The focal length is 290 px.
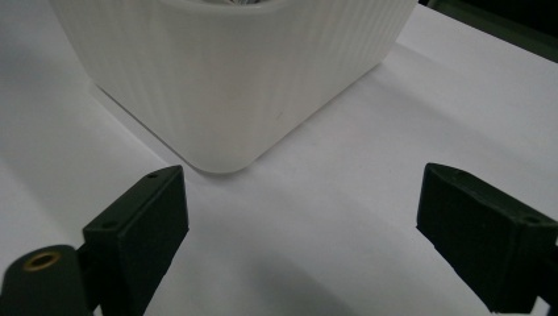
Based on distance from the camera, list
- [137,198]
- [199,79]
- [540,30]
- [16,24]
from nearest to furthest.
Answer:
[137,198]
[199,79]
[16,24]
[540,30]

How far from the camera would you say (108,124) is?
16.0 cm

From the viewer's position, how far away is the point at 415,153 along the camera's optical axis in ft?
0.65

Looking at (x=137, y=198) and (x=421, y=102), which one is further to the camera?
(x=421, y=102)

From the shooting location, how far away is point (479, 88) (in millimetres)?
279

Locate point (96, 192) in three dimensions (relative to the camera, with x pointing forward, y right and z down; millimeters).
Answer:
(133, -85, 17)

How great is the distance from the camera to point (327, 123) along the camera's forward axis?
199mm

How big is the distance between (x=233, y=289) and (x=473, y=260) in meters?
0.09

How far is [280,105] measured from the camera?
137 millimetres

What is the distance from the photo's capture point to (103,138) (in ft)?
0.50

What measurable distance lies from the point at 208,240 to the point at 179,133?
0.05 m

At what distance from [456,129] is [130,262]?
243 mm

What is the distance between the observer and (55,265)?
0.05 metres

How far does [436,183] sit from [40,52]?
0.24m

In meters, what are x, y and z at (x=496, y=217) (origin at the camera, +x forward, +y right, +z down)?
(0.066, 0.050, 0.014)

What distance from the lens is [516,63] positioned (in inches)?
13.27

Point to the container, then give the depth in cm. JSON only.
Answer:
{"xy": [230, 73], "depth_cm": 9.7}

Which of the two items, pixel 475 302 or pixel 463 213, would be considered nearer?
pixel 463 213
